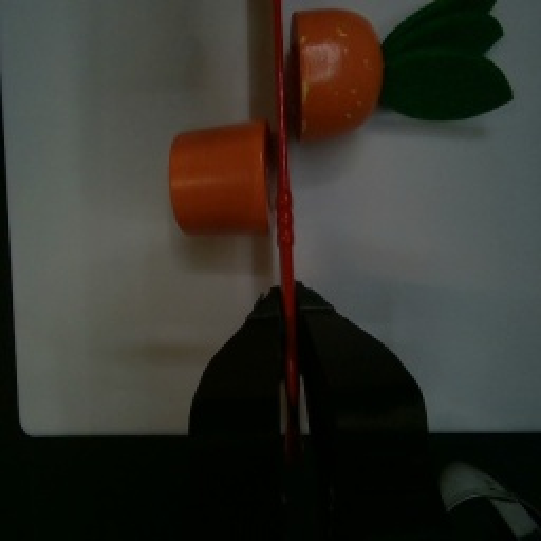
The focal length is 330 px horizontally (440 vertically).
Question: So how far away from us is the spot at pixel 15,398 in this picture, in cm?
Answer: 16.5 centimeters or so.

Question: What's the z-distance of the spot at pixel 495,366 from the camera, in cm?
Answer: Around 14.9 centimeters.

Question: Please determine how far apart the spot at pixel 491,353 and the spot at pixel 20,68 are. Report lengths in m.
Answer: Approximately 0.249 meters.

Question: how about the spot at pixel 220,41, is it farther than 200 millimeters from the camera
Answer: No

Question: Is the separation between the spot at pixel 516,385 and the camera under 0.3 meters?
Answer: Yes

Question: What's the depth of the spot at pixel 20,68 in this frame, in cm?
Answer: Roughly 16.5 centimeters.

